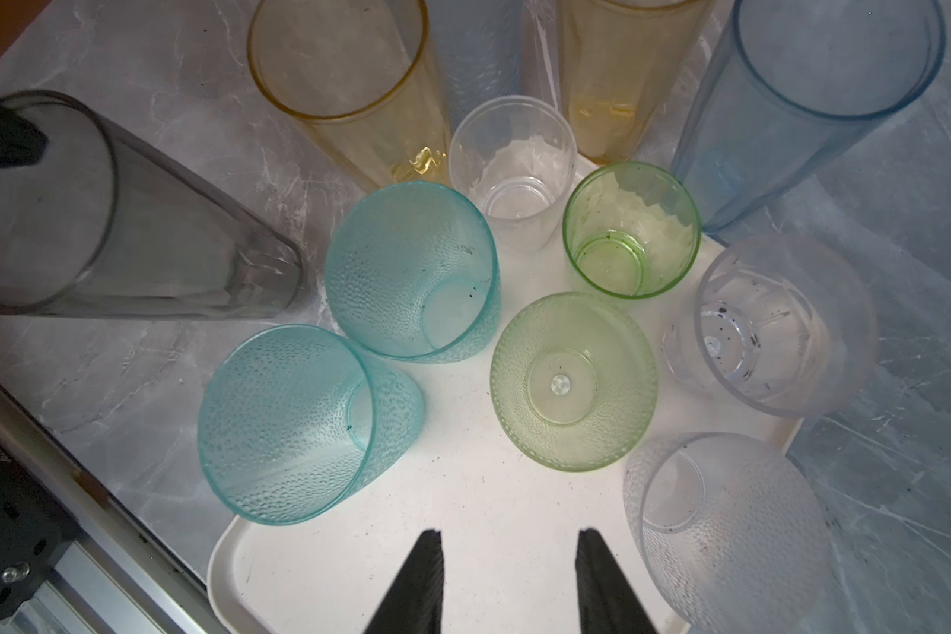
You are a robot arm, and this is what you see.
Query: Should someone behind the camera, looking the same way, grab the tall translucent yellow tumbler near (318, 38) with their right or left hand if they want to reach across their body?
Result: right
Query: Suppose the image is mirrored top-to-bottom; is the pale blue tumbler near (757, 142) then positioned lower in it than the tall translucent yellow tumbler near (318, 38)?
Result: no
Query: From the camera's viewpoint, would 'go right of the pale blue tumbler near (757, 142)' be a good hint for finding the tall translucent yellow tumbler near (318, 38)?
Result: no
